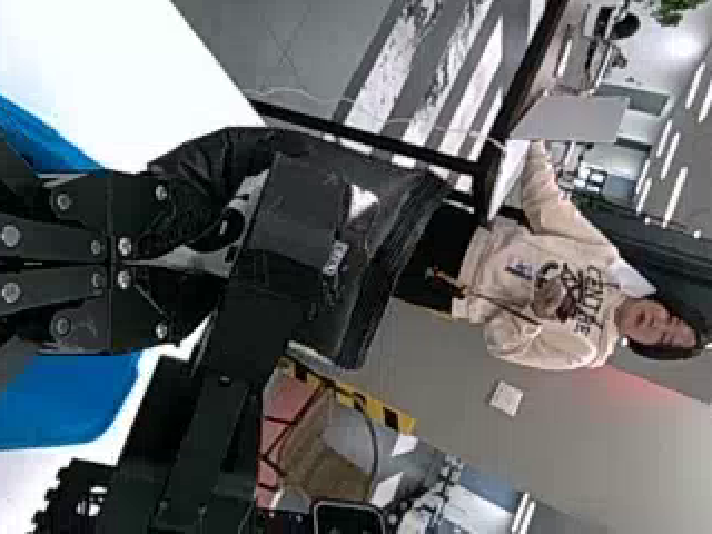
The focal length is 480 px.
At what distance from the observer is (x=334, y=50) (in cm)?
208.0

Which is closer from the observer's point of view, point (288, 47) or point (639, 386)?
point (288, 47)

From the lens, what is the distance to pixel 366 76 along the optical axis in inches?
94.37

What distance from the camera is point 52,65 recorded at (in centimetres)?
39.7

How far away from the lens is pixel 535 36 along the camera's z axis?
1.277m

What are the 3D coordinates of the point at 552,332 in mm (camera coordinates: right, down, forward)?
(601, 201, 1449)

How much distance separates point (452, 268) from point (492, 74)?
349.2cm

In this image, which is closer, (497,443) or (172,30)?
(172,30)

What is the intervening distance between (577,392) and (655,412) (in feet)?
1.012

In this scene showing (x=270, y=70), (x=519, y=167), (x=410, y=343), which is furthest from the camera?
(x=410, y=343)

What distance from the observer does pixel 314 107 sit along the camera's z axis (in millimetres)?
2103

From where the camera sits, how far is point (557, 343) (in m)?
1.448

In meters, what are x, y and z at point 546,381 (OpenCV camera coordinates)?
(0.869, 0.525, 2.168)

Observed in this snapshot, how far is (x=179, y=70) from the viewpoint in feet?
1.665

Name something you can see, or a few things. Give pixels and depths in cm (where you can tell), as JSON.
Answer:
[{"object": "black packet", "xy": [379, 243]}, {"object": "seated person", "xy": [544, 277], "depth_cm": 144.5}]

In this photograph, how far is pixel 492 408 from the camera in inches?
86.79

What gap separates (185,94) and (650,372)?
2.254 metres

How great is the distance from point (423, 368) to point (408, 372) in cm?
8.1
